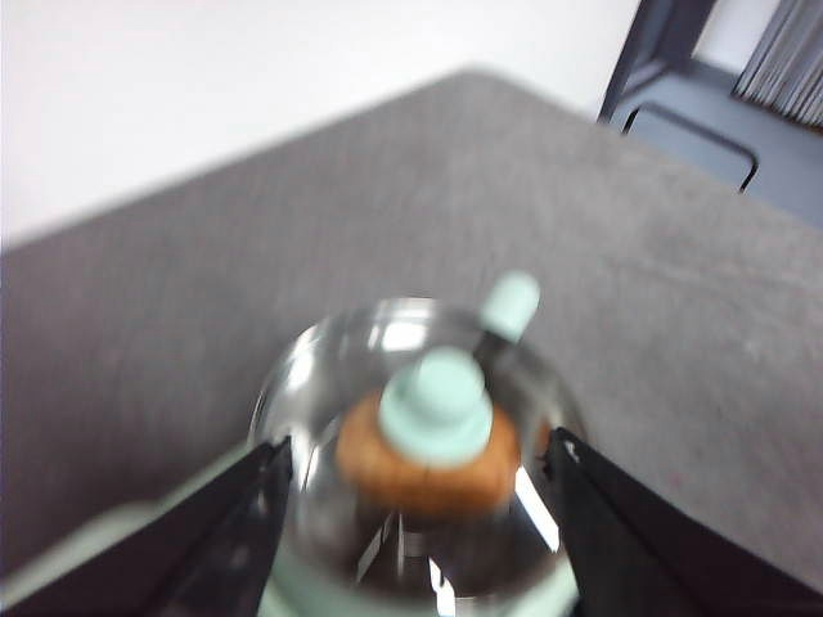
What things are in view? A mint-green and clear lidded pot, something orange-brown inside it, dark gripper fingers, a grey tabletop.
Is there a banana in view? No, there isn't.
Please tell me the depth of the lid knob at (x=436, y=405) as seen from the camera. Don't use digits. nine inches
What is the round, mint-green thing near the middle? It looks like the knob of a lid.
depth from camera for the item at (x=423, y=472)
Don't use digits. ten inches
